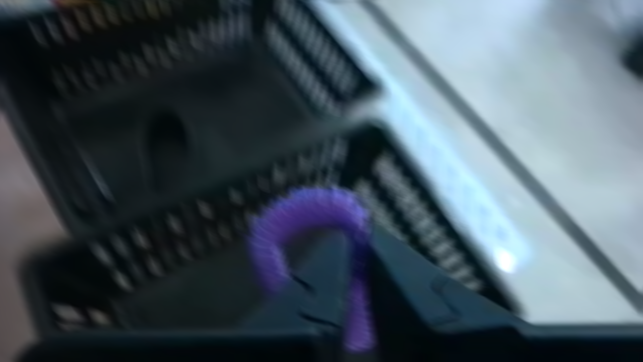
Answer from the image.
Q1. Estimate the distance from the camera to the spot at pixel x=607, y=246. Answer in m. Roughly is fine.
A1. 1.5 m

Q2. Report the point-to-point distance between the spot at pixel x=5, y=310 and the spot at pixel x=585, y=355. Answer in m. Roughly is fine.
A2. 0.4 m

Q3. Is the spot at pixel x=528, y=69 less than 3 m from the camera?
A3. Yes

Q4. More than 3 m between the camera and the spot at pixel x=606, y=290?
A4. No

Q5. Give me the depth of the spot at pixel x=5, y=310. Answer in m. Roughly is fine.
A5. 0.3 m

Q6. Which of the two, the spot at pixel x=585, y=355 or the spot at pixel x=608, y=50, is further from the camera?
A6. The spot at pixel x=608, y=50

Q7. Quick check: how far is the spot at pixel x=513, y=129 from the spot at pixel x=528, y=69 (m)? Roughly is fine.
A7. 0.4 m

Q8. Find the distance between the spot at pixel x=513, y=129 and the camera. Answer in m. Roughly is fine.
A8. 1.7 m

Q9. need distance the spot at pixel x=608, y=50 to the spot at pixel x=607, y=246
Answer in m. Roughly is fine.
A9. 1.2 m

